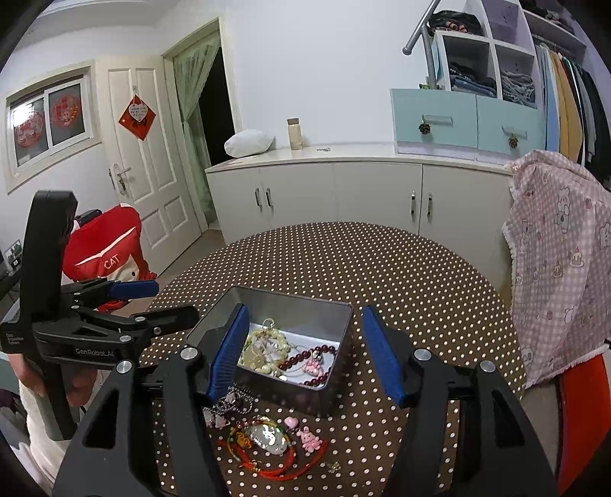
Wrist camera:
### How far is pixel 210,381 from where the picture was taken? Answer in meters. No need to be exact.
0.06 meters.

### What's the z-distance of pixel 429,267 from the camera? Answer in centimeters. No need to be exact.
34 centimeters.

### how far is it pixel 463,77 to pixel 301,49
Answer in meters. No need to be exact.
0.97 meters.

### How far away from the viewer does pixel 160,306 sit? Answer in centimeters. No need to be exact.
34 centimeters.

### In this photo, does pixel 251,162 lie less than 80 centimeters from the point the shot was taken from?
Nope.

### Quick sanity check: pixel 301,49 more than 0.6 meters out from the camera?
Yep.

